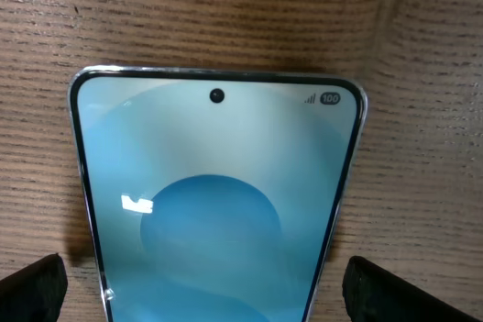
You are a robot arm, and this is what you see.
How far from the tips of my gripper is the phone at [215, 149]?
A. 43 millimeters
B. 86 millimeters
A
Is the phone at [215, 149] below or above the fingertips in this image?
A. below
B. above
B
